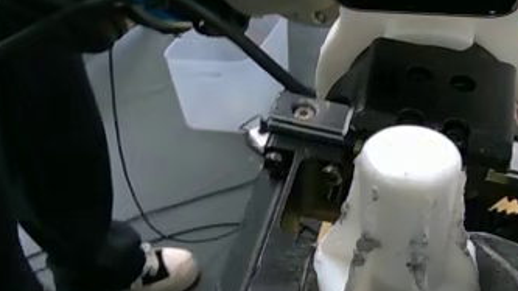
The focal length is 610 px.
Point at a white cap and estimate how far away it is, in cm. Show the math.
Pixel: (395, 265)
Endpoints: (316, 272), (475, 262)
Span in pixels = √((475 - 316)² + (272 - 262)²) = 159 px
Actual span ≈ 2.3 cm
Depth = focal length × actual span / span in pixels = 610 × 2.3 / 159 = 8.8 cm
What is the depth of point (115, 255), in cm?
103.3
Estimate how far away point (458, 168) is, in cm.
8.2
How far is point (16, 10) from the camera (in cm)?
27.5
